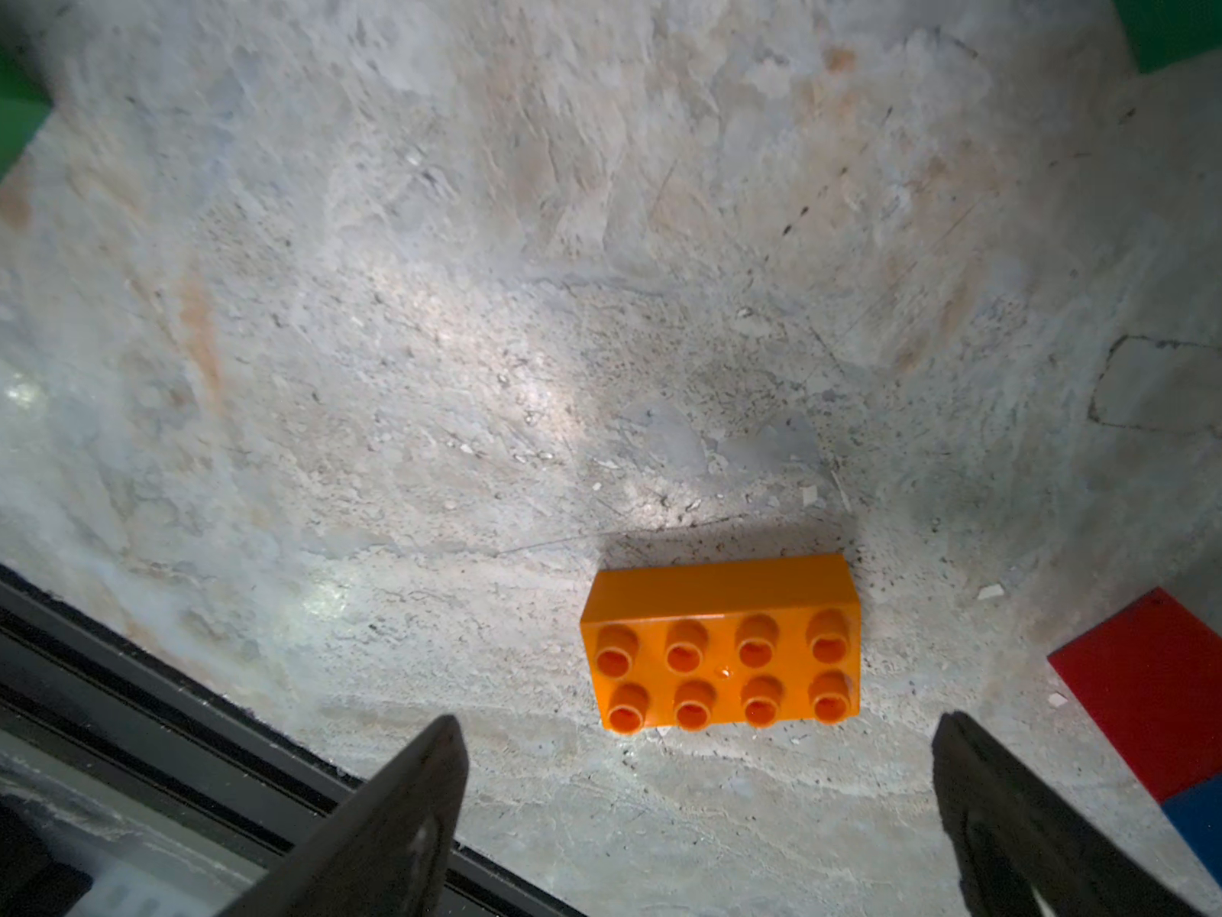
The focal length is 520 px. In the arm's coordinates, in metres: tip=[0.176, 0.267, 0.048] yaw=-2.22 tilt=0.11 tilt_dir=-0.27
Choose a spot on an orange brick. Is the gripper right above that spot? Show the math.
Orange brick: at (713, 641)
Spot straight below the gripper: (697, 651)
Gap right in the image: about 0.004 m
Gap up in the image: about 0.001 m
Image right, in the arm's axes = (cos(yaw), sin(yaw)) = (cos(-2.22), sin(-2.22)) = (-0.605, -0.797)
Image up, in the arm's axes = (-sin(yaw), cos(yaw)) = (0.797, -0.605)
Move = gap right * image right + gap up * image up = 0.004 * (-0.605, -0.797) + 0.001 * (0.797, -0.605) = (-0.002, -0.004) m
Goal = tip + move = (0.176, 0.267) + (-0.002, -0.004) = (0.174, 0.263) m
Distance to move = sqrt((-0.002)^2 + (-0.004)^2) = 0.004 m
Lined up (within 0.02 m)? 0.004 < 0.02, so yes
